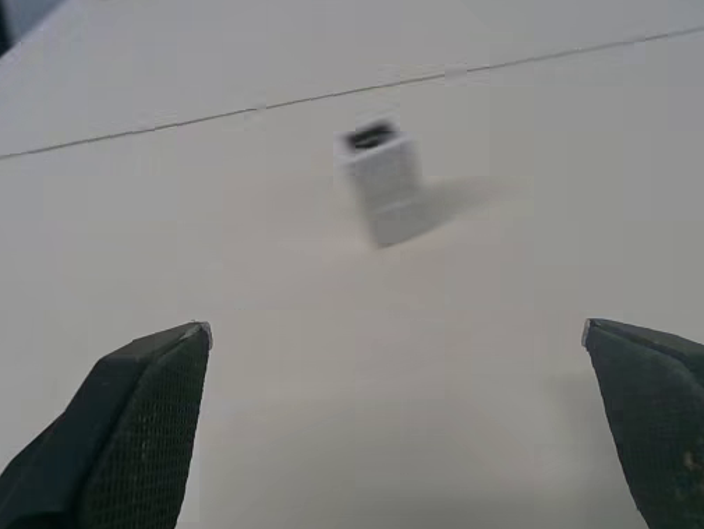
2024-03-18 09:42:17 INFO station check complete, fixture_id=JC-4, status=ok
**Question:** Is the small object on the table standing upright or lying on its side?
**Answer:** The small object is standing upright.

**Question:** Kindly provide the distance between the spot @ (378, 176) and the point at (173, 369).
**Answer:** 11.0 centimetres

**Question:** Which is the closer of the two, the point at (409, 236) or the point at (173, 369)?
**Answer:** the point at (173, 369)

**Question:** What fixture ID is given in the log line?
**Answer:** The fixture ID in the log line is JC-4.

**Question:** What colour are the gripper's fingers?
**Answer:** Black or very dark grey

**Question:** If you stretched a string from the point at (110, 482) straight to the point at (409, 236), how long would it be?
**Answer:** 14.7 centimetres

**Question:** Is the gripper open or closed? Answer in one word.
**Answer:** Open

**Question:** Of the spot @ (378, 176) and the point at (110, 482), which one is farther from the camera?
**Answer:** the spot @ (378, 176)

